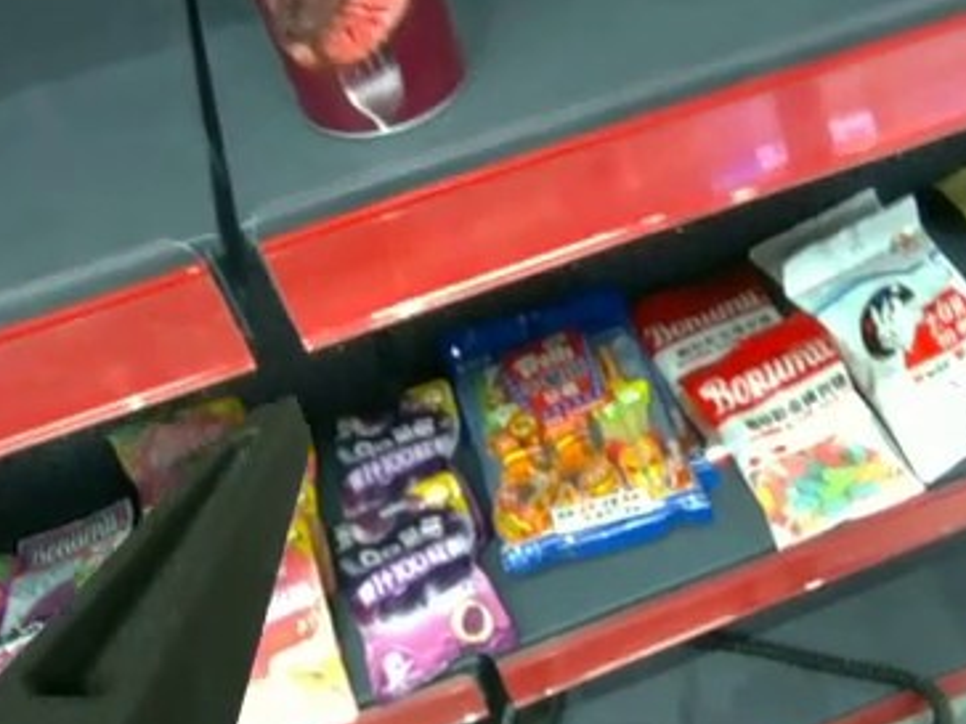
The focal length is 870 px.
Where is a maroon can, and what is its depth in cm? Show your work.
Location: (362, 30)
Edge pixels: (282, 57), (460, 57)
Span in pixels = 460 − 282 = 178 px
Real span ≈ 6.1 cm
Depth = focal length × real span ÷ span in pixels = 870 × 6.1 ÷ 178 = 29.8 cm
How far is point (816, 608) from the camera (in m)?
1.05
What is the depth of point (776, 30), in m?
0.32
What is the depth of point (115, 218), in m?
0.31
